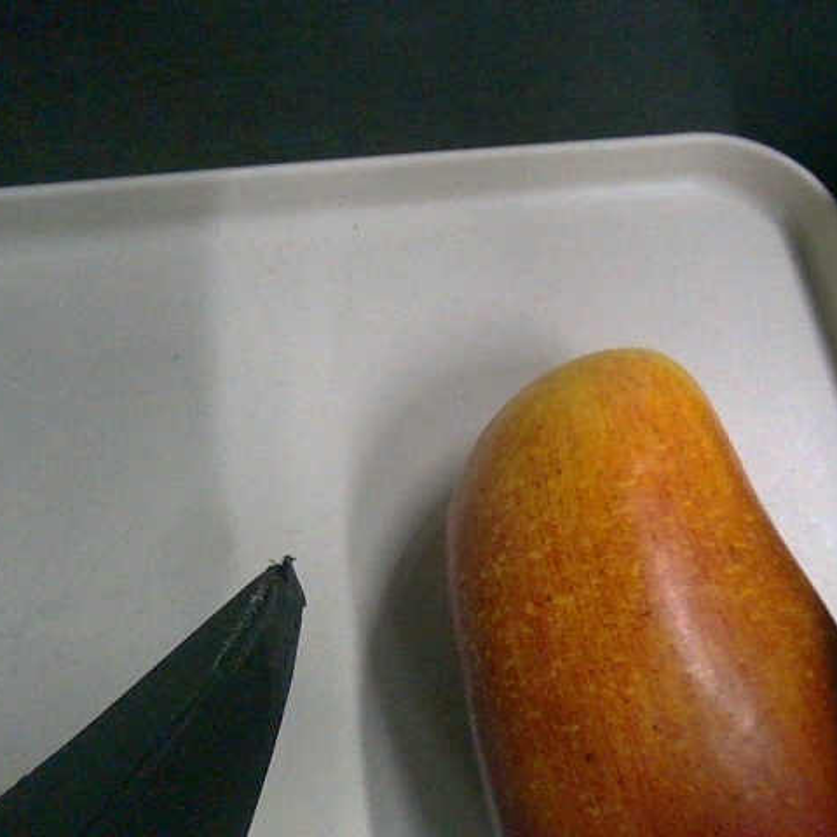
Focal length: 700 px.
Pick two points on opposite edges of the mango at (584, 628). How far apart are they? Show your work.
Actual span ≈ 5.1 cm
Endpoints: (461, 653), (809, 583)
Span in pixels = √((809 - 461)² + (653 - 583)²) = 355 px
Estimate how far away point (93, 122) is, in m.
0.180
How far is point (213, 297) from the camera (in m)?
0.162
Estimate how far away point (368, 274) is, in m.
0.167
